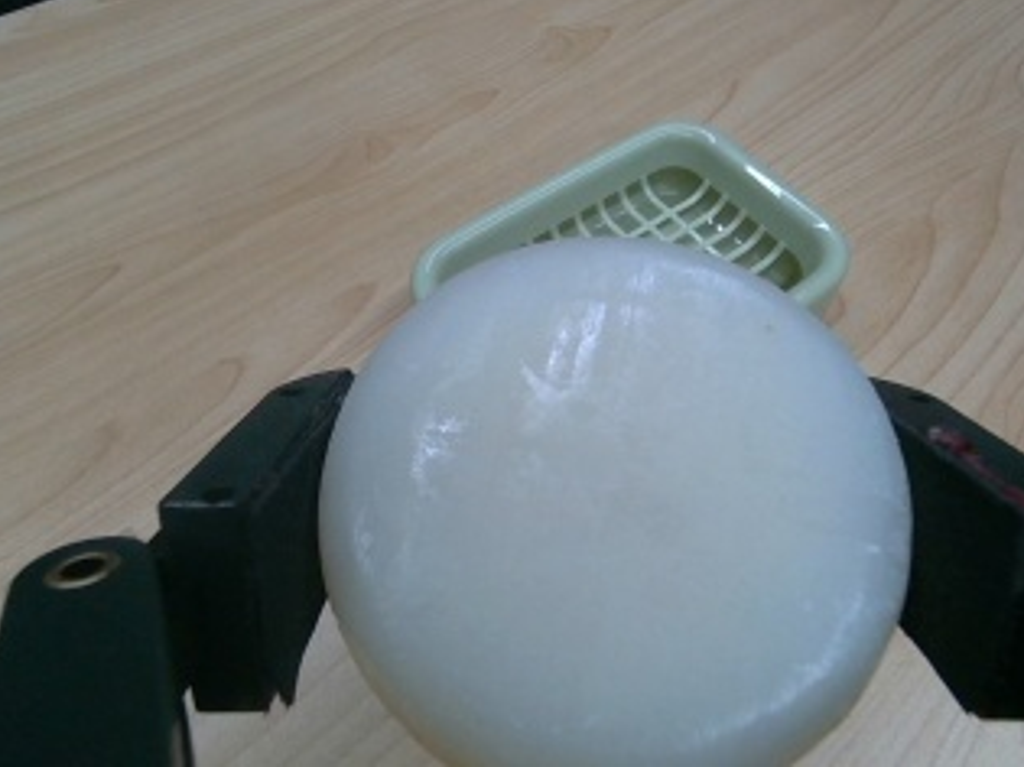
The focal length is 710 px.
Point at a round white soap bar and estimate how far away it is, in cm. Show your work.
Location: (616, 511)
Edges: (323, 503), (905, 503)
Apparent size = 905 - 323 = 582 px
Physical size ≈ 6.2 cm
Depth = focal length * physical size / apparent size = 710 * 6.2 / 582 = 7.6 cm
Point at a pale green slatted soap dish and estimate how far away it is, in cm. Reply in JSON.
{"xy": [674, 186], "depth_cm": 24.6}
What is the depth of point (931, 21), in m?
0.326
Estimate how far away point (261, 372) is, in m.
0.226
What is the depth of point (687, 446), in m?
0.072
